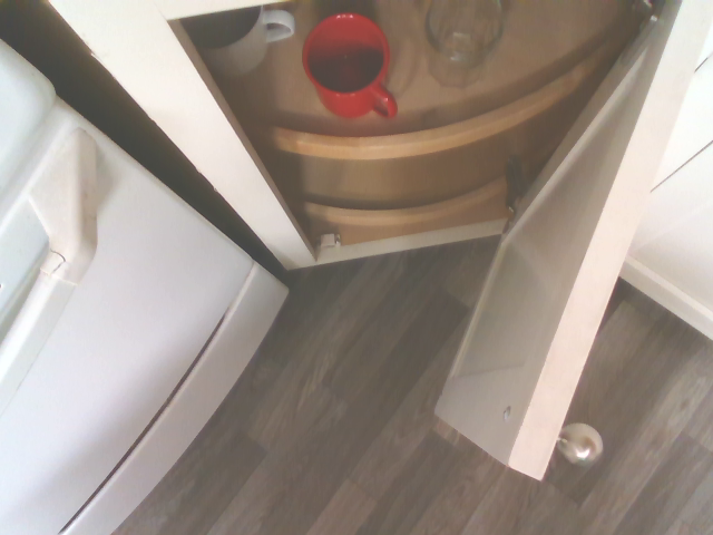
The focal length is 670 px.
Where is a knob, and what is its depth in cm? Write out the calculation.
Pixel: (577, 444)
Edges: (579, 422), (579, 465)
Size in the image = 465 - 422 = 43 px
Real size: about 6.6 cm
Depth = focal length * real size / size in the image = 670 * 6.6 / 43 = 102.8 cm
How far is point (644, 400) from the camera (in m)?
1.106
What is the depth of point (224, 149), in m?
0.567
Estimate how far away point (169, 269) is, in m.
0.647
